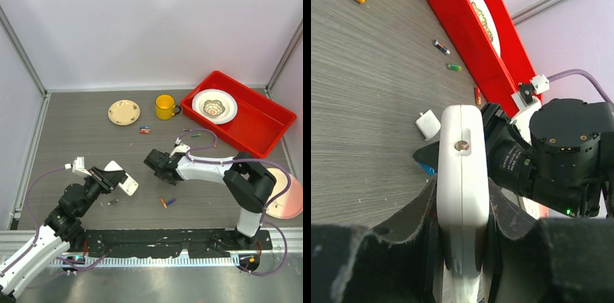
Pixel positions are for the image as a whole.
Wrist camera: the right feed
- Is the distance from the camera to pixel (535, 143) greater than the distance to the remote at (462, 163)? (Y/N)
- Y
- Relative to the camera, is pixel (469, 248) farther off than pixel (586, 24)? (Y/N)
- N
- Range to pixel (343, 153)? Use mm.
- about 269 millimetres
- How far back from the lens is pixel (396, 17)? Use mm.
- about 410 millimetres
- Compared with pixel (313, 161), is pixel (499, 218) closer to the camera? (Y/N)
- Y
